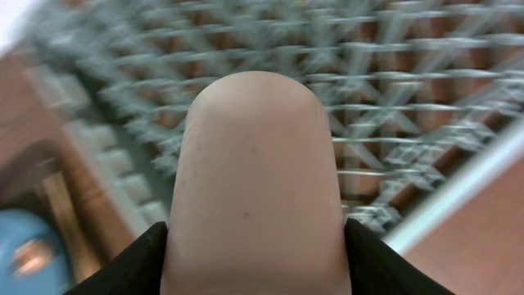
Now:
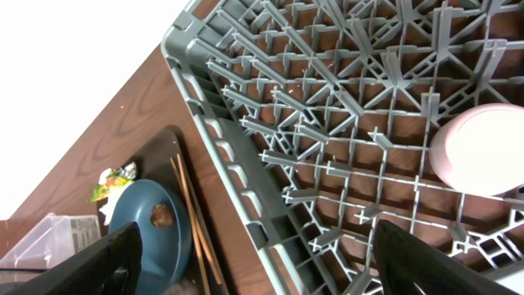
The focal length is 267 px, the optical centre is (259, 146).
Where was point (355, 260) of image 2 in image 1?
hidden
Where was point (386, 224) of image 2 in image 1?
on the gripper
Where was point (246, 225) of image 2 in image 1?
hidden
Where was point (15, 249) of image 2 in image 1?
out of view
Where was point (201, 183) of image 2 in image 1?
[85, 207]
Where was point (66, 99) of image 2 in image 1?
out of view
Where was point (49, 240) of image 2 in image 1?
out of view
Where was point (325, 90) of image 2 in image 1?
hidden
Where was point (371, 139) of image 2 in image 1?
hidden
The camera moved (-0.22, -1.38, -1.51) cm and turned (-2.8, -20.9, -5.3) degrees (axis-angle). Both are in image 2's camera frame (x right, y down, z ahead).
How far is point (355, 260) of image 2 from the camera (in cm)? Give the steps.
Match in image 1: hidden, so can't triangulate
Depth ≈ 31.4 cm
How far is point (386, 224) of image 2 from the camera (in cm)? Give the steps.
Match in image 1: it moves with the camera, so can't triangulate
Depth ≈ 8.5 cm
